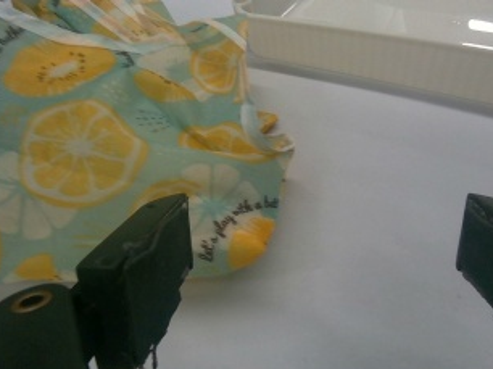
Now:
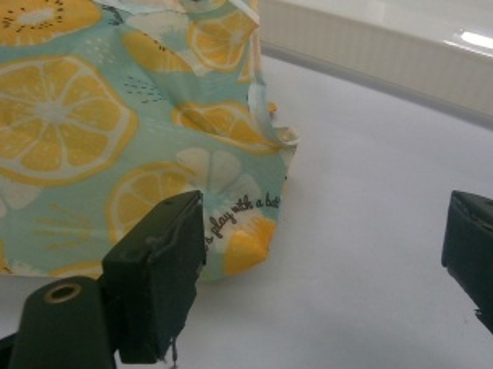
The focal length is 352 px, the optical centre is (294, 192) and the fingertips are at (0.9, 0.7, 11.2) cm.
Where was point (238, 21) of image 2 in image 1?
[232, 45]
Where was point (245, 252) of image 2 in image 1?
[246, 248]
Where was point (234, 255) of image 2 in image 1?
[236, 251]
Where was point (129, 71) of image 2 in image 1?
[140, 106]
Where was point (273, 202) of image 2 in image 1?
[271, 203]
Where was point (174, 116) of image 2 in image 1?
[181, 140]
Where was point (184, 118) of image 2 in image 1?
[191, 139]
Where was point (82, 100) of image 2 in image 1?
[102, 135]
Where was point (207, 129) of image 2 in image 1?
[210, 147]
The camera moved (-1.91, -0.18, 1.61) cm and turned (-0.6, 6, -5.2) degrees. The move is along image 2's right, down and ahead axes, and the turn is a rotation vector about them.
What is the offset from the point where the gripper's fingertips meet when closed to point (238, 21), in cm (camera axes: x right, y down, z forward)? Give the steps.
Match in image 1: (232, 45)
Lens distortion: small
With the camera's turn undone = (232, 45) rotated by (0.6, -6, 5.2) degrees = (207, 30)
Disparity in x = 207 - 238 = -31 px
Pixels from centre = 207 - 294 = -87 px
Depth = (focal length · move right - pixels from centre · move ahead) / disparity = (352 · (-1.91) - (-87) · 1.61) / (-31) = (-672.32 - (-140.07)) / (-31) = -532.25 / (-31) = 17.2 cm
Right of the camera ≈ -2.8 cm
Down from the camera ≈ -8.5 cm
Offset = (right, down, depth) - fingertips = (-2.8, -8.5, 17.2) - (0.9, 0.7, 11.2) = (-3.7, -9.2, 6.0) cm
Would closing now pinch that exact spot? no
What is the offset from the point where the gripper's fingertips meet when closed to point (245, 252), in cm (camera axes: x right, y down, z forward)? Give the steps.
Match in image 1: (246, 248)
Lens distortion: small
With the camera's turn undone = (246, 248) rotated by (0.6, -6, 5.2) degrees = (203, 239)
Disparity in x = 203 - 245 = -42 px
Pixels from centre = 203 - 294 = -91 px
Depth = (focal length · move right - pixels from centre · move ahead) / disparity = (352 · (-1.91) - (-91) · 1.61) / (-42) = (-672.32 - (-146.51)) / (-42) = -525.81 / (-42) = 12.5 cm
Right of the camera = (x - centre x) · depth / focal length = (245 - 294) · 12.5 / 352 = -1.7 cm
Down from the camera = (y - centre y) · depth / focal length = (252 - 192) · 12.5 / 352 = 2.1 cm
Offset = (right, down, depth) - fingertips = (-1.7, 2.1, 12.5) - (0.9, 0.7, 11.2) = (-2.6, 1.4, 1.3) cm
Would closing now pinch that exact spot? maybe
